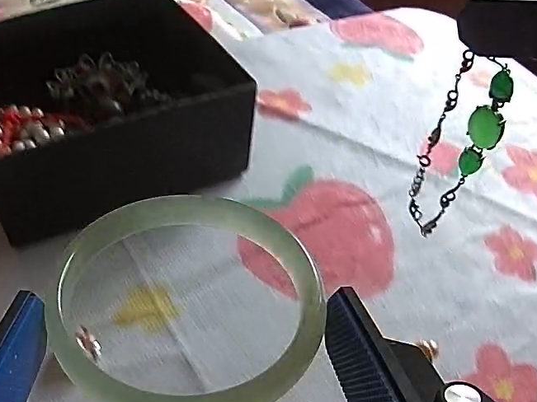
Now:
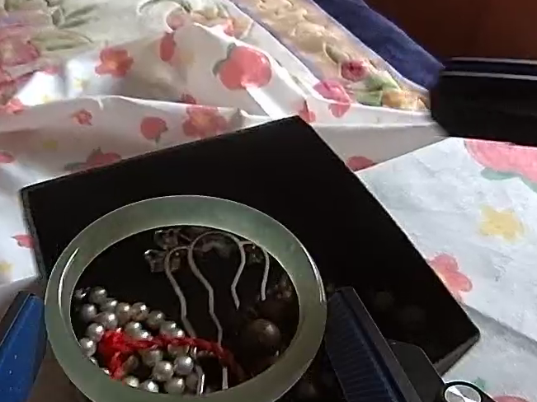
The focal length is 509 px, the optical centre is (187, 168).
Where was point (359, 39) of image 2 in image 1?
[308, 2]
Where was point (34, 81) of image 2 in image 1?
hidden
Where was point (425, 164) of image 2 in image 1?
[287, 37]
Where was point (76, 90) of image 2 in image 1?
hidden
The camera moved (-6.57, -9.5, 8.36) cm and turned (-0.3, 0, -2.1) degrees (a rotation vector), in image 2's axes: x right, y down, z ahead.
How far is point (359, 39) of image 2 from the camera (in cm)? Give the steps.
Match in image 1: (308, 2)
Lens distortion: too large to triangulate
Estimated depth ≈ 94.1 cm
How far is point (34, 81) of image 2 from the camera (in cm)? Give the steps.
Match in image 1: hidden, so can't triangulate
Estimated depth ≈ 75.5 cm
